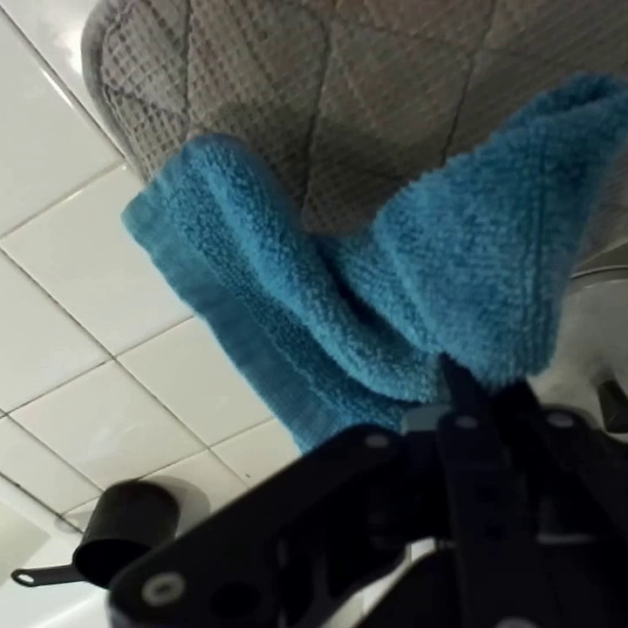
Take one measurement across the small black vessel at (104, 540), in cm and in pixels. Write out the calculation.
True span ≈ 12.7 cm
Opposite edges: (45, 585), (170, 491)
Apparent span = √((170 - 45)² + (585 - 491)²) = 156 px
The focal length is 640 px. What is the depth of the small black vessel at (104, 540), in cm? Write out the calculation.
Depth = focal length · true span / apparent span = 640 · 12.7 / 156 = 52.1 cm
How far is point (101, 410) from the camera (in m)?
0.506
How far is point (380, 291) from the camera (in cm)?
16.9
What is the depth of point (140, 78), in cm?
23.1
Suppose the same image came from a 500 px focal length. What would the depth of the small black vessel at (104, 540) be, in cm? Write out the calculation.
Depth = focal length · true span / apparent span = 500 · 12.7 / 156 = 40.7 cm
